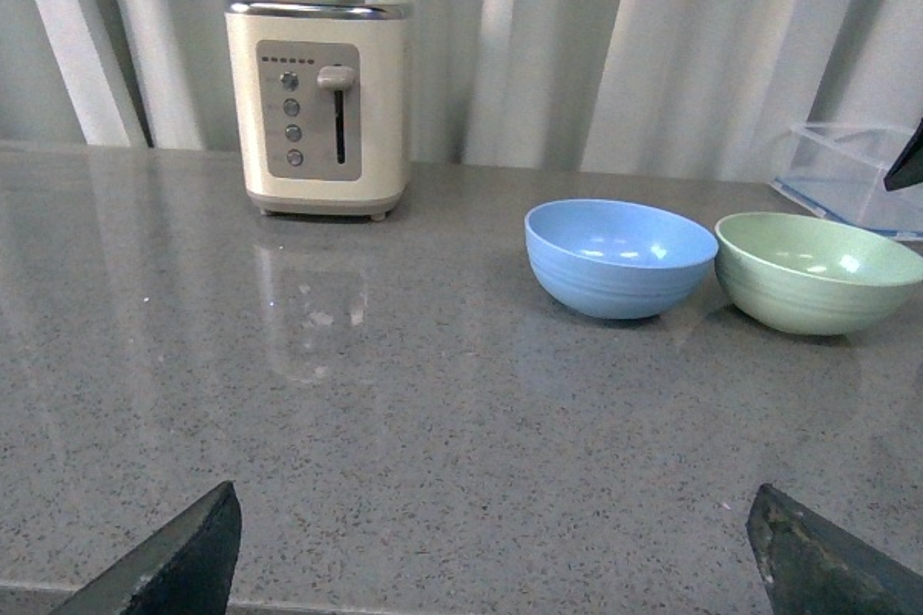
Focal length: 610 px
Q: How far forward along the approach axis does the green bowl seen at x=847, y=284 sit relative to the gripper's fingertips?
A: 26.6 centimeters
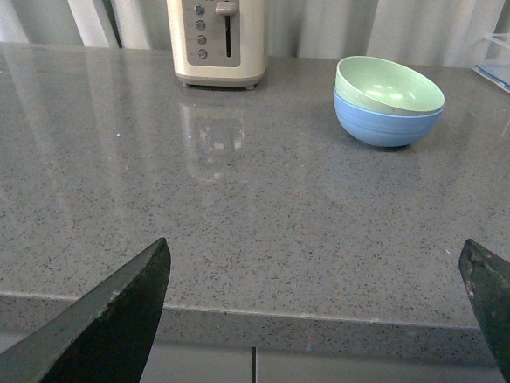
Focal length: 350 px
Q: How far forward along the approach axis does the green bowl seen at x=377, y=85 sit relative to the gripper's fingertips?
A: 40.3 centimeters
